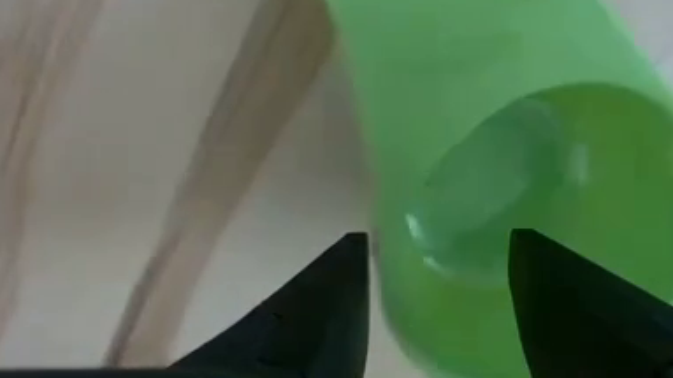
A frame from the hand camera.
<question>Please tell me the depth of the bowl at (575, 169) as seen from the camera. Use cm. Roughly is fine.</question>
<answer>Roughly 14 cm from the viewpoint.</answer>
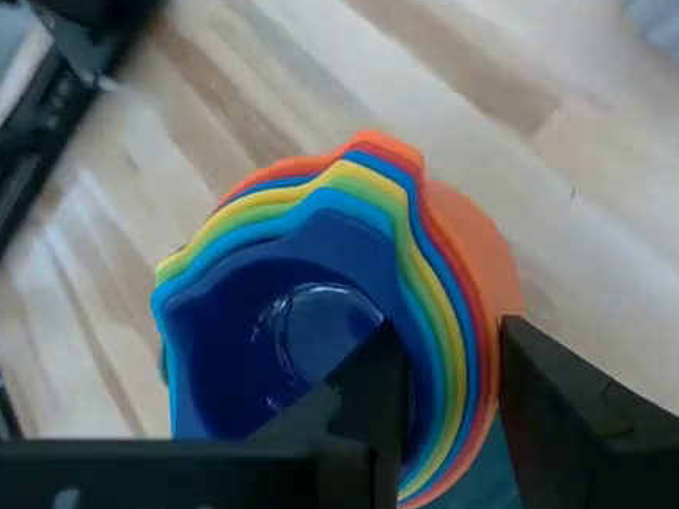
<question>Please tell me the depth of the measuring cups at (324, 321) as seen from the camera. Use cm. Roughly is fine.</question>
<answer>Roughly 12 cm from the viewpoint.</answer>
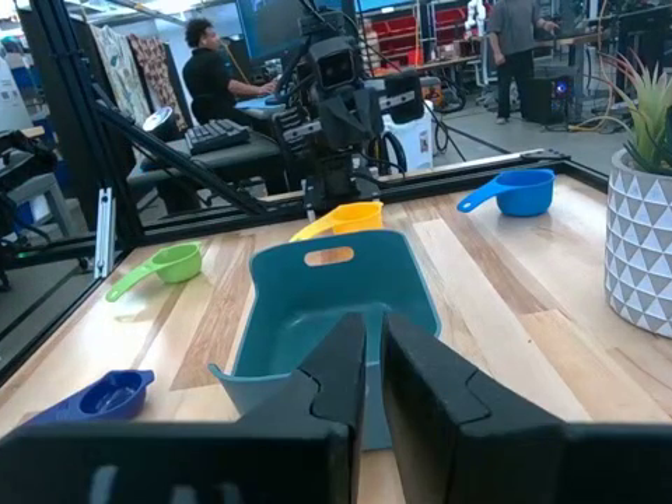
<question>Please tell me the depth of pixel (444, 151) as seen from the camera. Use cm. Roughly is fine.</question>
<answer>Roughly 462 cm from the viewpoint.</answer>
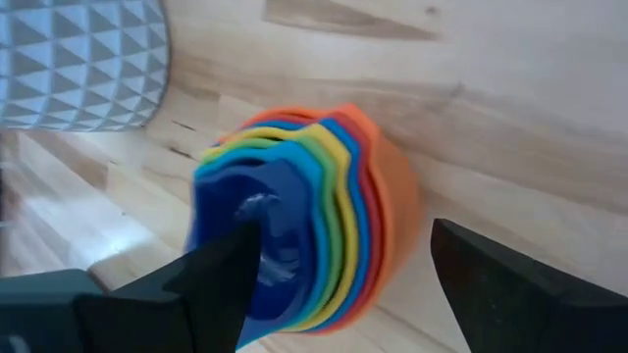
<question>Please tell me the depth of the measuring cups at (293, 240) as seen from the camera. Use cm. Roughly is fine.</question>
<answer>Roughly 10 cm from the viewpoint.</answer>
